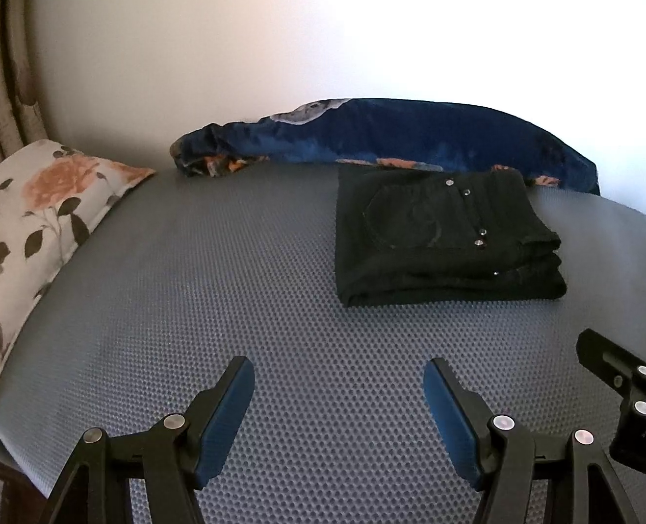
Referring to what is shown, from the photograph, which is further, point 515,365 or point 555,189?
point 555,189

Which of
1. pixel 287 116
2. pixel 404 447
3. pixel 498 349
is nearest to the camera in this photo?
pixel 404 447

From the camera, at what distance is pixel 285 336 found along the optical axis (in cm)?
26.8

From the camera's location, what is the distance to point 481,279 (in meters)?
0.266

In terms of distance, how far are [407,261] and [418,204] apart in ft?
0.319

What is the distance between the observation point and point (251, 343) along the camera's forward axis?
0.265 meters

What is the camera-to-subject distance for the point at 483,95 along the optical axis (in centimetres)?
40.8

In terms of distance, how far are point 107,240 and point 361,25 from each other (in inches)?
21.95

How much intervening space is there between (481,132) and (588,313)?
0.307 m

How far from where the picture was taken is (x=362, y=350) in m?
0.251

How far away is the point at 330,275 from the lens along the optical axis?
0.319 m

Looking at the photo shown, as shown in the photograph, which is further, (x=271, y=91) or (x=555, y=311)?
(x=271, y=91)

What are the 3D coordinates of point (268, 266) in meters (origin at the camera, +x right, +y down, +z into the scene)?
(-0.061, 0.005, 0.337)

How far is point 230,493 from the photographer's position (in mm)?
165

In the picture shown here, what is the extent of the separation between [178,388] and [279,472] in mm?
119

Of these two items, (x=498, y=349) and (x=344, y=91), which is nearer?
(x=498, y=349)

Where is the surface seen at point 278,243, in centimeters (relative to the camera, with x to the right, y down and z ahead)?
(-5.4, -2.3, 36.6)

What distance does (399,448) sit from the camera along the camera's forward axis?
186mm

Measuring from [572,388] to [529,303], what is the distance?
10.6 cm

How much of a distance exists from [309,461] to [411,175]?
36.0 centimetres

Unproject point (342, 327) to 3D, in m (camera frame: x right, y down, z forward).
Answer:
(0.017, 0.060, 0.271)

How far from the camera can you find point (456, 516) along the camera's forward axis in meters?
0.140

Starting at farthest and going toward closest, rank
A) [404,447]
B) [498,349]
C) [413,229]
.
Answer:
1. [413,229]
2. [498,349]
3. [404,447]
